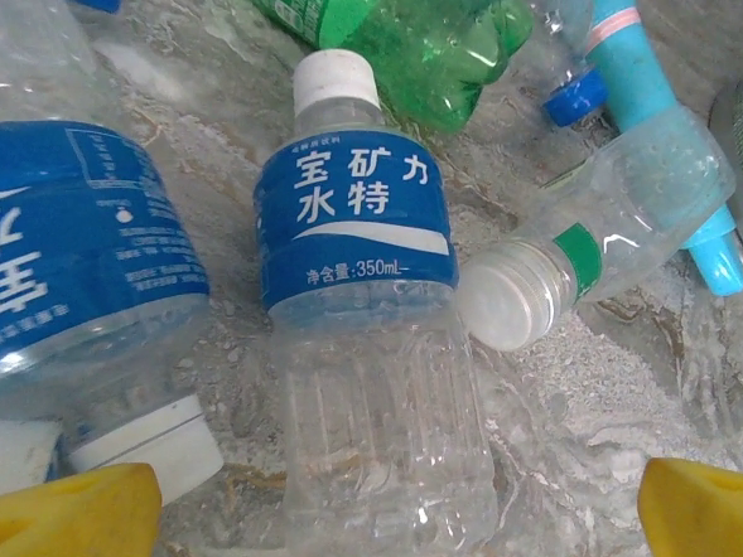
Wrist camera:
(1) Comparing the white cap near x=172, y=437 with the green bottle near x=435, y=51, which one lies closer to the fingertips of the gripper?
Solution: white cap
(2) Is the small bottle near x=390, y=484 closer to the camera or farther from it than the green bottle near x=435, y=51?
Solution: closer
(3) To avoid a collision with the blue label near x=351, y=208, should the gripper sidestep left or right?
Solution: right
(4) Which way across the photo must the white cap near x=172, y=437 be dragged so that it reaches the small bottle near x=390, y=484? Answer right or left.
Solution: right
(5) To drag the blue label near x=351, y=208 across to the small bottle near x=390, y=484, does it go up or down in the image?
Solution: down
